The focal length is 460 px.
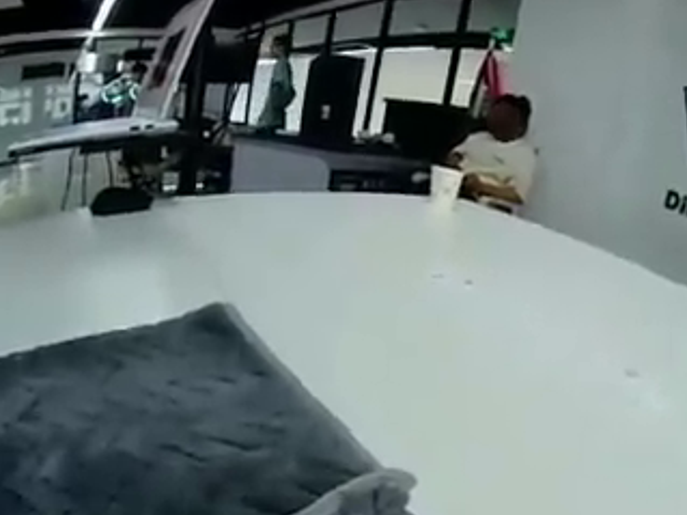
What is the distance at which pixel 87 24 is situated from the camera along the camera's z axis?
4857mm

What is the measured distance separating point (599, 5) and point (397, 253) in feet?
8.89

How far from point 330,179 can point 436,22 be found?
2612 millimetres

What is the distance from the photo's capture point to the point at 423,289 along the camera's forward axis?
0.44m

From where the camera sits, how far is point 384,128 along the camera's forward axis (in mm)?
4028

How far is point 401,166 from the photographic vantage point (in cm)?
256.8

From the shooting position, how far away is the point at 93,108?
3.65 m

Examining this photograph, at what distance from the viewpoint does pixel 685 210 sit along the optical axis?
200.3cm

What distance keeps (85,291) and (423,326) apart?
0.29 metres

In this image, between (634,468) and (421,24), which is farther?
(421,24)

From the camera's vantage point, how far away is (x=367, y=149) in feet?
8.83

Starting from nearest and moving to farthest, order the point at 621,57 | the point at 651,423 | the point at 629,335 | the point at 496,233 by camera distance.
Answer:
the point at 651,423
the point at 629,335
the point at 496,233
the point at 621,57

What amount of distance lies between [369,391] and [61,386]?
0.601 feet

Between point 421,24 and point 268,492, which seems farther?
point 421,24

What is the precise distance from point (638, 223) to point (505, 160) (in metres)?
0.87

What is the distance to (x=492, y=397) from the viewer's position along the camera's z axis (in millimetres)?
266

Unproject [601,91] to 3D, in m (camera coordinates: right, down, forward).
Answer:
(1.468, -1.065, 2.271)

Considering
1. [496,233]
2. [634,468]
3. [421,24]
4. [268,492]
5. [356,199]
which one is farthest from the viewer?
[421,24]

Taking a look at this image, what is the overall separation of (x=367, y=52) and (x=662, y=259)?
3.79 metres

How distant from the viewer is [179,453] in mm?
178

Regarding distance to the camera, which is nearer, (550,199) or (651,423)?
(651,423)

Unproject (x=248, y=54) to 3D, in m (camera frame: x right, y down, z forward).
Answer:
(-0.700, -1.482, 3.017)

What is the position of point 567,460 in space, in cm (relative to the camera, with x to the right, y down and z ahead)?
(12.3, 10.8, 20.9)
